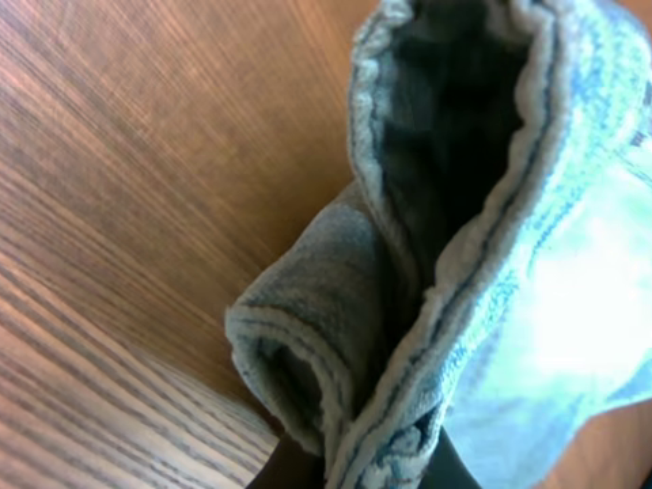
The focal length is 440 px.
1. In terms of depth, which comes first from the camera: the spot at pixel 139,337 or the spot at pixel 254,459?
the spot at pixel 139,337
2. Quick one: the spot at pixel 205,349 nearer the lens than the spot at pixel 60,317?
no
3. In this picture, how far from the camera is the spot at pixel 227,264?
17.6 cm
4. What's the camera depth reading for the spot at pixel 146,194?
15.3 cm
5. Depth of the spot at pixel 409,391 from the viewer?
6.6 cm
